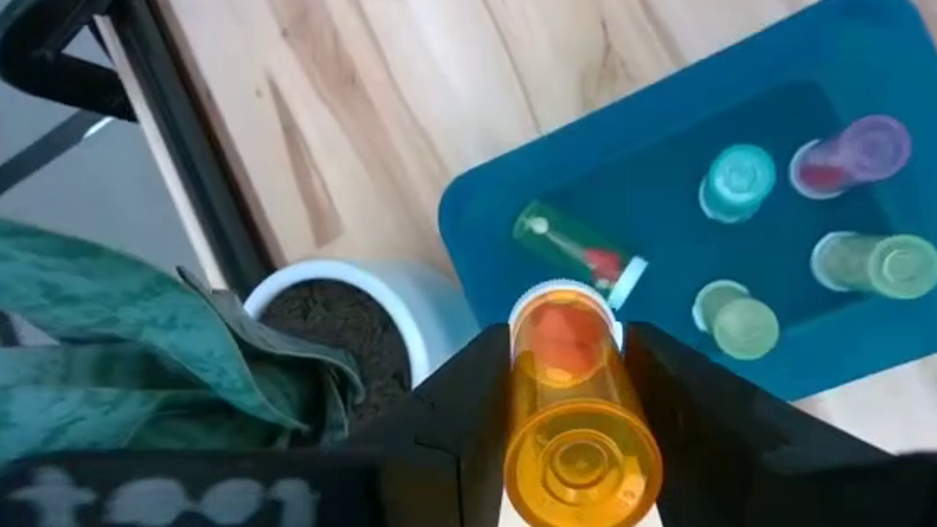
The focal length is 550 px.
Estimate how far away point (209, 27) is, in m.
0.316
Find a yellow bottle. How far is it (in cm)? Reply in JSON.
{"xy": [582, 467], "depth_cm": 7.8}
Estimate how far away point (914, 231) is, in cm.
22.8
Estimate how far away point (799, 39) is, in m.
0.209
